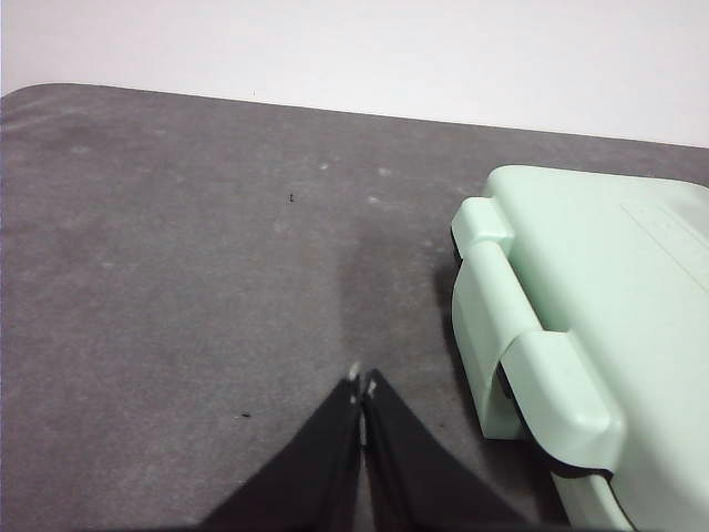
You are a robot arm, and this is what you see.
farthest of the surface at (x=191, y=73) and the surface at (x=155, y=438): the surface at (x=191, y=73)
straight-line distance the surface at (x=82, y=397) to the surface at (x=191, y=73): 50 cm
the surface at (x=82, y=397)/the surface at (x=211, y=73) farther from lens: the surface at (x=211, y=73)
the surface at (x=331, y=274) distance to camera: 36 cm
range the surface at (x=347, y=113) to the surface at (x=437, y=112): 12 cm
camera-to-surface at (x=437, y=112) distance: 69 cm
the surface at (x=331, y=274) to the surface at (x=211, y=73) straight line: 41 cm
